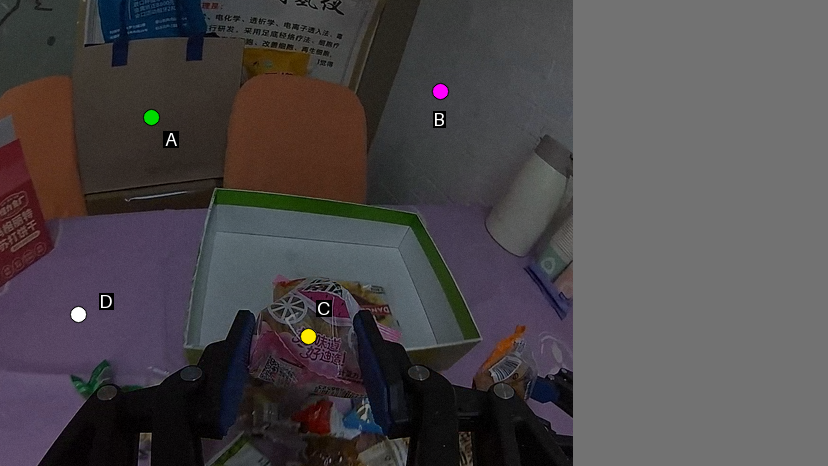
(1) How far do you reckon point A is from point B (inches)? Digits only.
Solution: 32.7
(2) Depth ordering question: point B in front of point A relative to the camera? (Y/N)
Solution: N.
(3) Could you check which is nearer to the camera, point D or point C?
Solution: point C
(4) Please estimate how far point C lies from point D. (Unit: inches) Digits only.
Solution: 11.3
